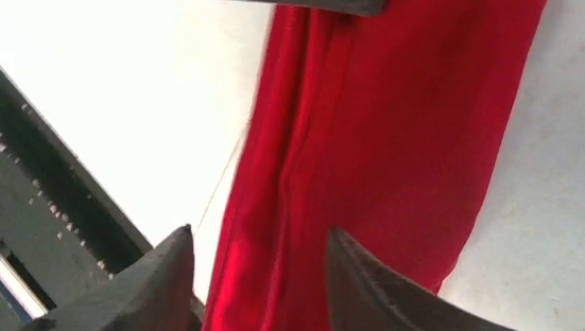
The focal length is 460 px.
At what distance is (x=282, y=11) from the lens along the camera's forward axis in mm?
162

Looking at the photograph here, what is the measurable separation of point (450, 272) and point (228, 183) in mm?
92

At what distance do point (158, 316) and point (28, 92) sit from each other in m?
0.159

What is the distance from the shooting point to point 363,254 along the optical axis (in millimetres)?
120

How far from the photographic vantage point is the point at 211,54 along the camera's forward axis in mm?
179

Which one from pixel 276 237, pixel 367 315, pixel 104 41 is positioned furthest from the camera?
pixel 104 41

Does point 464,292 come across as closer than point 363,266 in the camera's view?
No

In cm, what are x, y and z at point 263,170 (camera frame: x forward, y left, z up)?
(16.7, 1.1, -0.2)

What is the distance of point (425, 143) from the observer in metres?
0.155

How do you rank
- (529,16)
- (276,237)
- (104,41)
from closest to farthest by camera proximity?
(529,16), (276,237), (104,41)

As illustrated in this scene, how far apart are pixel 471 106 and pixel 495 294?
0.071 m

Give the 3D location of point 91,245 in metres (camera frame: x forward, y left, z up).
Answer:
(0.208, 0.095, -0.038)

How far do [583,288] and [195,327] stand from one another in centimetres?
15.5

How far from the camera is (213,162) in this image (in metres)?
0.187

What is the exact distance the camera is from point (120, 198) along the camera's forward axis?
0.201 m

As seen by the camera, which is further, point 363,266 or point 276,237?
point 276,237

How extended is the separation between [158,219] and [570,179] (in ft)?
0.520

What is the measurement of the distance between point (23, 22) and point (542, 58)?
0.205 meters

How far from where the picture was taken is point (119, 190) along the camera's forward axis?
0.658ft

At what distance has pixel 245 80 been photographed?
17.8 centimetres

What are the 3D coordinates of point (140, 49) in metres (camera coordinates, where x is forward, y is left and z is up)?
(0.186, 0.062, 0.047)

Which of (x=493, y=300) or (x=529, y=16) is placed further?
(x=493, y=300)

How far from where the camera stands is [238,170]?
17.9 cm
